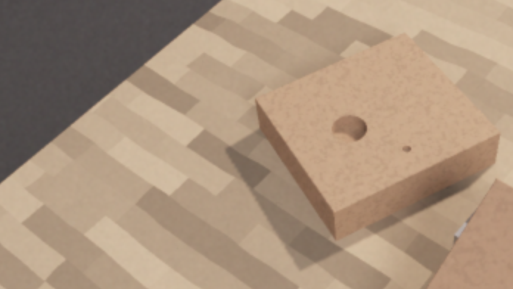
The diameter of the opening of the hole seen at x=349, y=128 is 2.4 centimeters.
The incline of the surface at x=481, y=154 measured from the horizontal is 90 degrees.
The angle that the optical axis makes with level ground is 50 degrees.
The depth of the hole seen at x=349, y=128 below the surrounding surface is 1.1 centimeters.
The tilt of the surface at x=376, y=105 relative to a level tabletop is 0 degrees.
